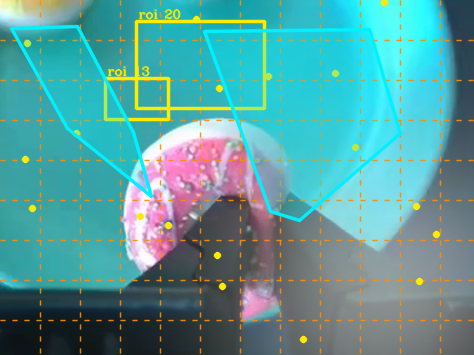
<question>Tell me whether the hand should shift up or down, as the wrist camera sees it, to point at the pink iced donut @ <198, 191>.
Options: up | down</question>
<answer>up</answer>
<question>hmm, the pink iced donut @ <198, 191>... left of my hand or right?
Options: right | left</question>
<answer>left</answer>
